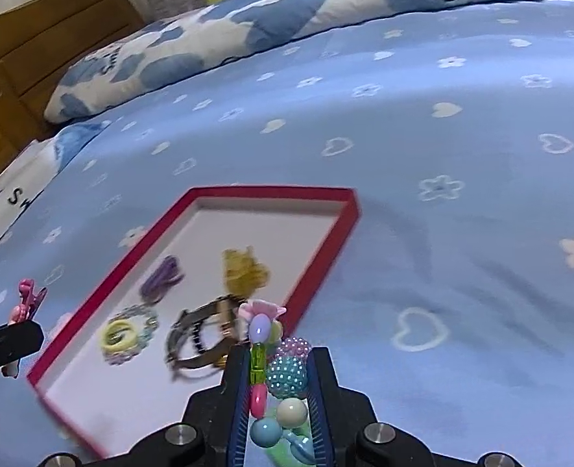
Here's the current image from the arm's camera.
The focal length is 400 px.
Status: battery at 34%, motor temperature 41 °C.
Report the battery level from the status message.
The battery level is 34%.
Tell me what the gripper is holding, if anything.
The gripper appears to be holding a bunch of colourful beads, including a teal, bumpy one.
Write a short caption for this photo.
A gripper holds a colourful cluster of beads beside a red-rimmed box of small accessories on a blue patterned sheet.
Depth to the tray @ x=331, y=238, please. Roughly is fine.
about 32 centimetres
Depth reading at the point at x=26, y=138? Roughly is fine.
about 117 centimetres
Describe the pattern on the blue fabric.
The blue fabric is printed with pale hearts and flower or star shapes.
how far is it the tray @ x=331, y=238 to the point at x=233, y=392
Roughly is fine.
about 23 centimetres
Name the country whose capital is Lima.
Lima is the capital of Peru.
